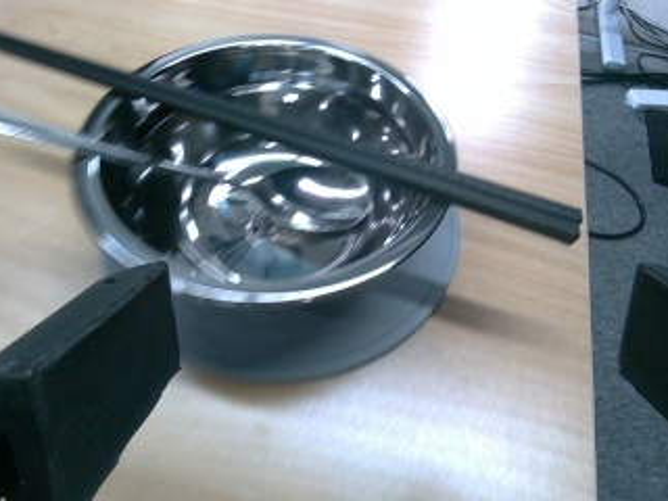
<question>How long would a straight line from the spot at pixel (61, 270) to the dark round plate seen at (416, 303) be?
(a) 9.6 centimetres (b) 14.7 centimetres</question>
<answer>b</answer>
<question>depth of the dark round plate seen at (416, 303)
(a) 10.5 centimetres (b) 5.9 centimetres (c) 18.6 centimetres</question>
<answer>c</answer>
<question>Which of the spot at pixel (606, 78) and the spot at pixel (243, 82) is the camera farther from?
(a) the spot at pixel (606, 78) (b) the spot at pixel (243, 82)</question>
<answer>a</answer>
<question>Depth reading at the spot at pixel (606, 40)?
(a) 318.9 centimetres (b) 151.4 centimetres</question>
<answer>b</answer>
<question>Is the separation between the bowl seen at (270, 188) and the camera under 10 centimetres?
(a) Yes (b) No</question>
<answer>b</answer>
